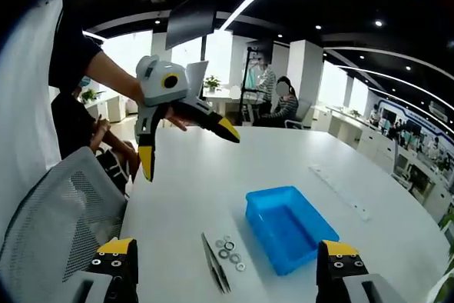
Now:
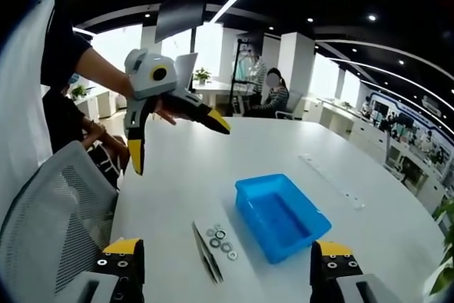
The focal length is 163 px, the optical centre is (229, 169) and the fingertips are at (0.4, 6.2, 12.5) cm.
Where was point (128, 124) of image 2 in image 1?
[139, 130]
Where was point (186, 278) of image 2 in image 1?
[193, 287]
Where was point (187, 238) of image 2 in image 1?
[195, 248]
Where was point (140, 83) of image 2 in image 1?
[152, 90]
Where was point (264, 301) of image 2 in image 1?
out of view
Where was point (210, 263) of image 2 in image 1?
[218, 274]
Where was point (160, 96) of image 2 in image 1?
[171, 103]
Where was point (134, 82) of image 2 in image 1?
[145, 89]
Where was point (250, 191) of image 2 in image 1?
[260, 203]
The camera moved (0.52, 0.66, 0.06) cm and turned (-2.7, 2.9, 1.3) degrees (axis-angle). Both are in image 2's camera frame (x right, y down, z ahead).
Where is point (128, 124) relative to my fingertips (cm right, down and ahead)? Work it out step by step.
In image 1: (139, 130)
Lens distortion: too large to triangulate
Estimated depth ≈ 19.4 cm
Right of the camera ≈ -14.4 cm
Down from the camera ≈ -6.4 cm
Offset = (right, down, depth) − fingertips = (-14.4, -6.4, 19.4) − (0.4, 6.2, 12.5) = (-14.8, -12.6, 6.9) cm
Between the fingers? no
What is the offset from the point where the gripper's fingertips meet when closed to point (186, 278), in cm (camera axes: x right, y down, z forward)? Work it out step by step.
In image 1: (193, 287)
Lens distortion: too large to triangulate
Estimated depth ≈ 19.1 cm
Right of the camera ≈ -6.2 cm
Down from the camera ≈ 15.7 cm
Offset = (right, down, depth) − fingertips = (-6.2, 15.7, 19.1) − (0.4, 6.2, 12.5) = (-6.6, 9.5, 6.6) cm
Between the fingers? no
